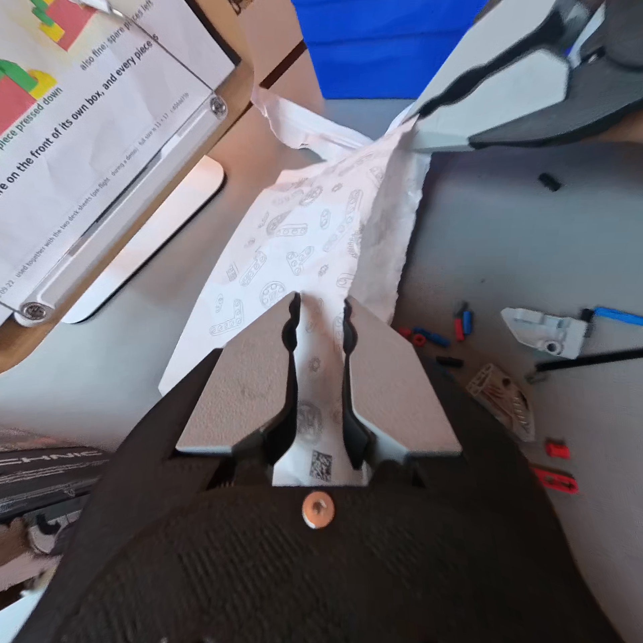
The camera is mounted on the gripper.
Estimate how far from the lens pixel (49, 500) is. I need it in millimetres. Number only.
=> 119
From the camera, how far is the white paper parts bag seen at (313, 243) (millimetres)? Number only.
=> 161
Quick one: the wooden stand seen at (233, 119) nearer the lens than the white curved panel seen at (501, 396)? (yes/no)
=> No.
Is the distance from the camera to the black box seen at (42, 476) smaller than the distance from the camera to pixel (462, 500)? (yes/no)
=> No.
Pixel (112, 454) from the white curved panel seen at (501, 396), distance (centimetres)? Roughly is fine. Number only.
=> 27
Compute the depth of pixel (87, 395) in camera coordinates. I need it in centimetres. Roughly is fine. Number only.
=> 23
